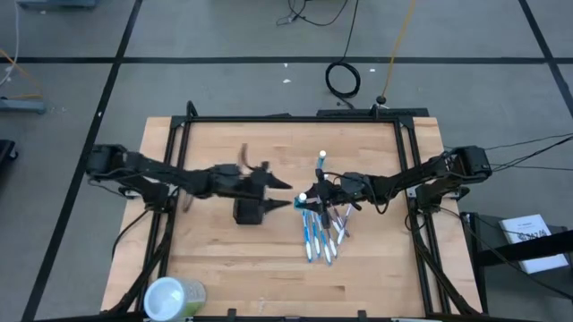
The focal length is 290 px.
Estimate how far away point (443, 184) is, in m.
0.80
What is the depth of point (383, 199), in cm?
81.1
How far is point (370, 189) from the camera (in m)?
0.80
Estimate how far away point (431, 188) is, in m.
0.86
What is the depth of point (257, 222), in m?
0.77
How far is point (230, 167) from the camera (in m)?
0.72
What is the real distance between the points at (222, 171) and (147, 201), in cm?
33.9
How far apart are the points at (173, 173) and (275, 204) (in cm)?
27.9
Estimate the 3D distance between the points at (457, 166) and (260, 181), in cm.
50.2
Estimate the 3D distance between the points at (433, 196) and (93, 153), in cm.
93.1
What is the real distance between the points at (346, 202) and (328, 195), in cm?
8.7
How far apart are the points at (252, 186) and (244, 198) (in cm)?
7.1
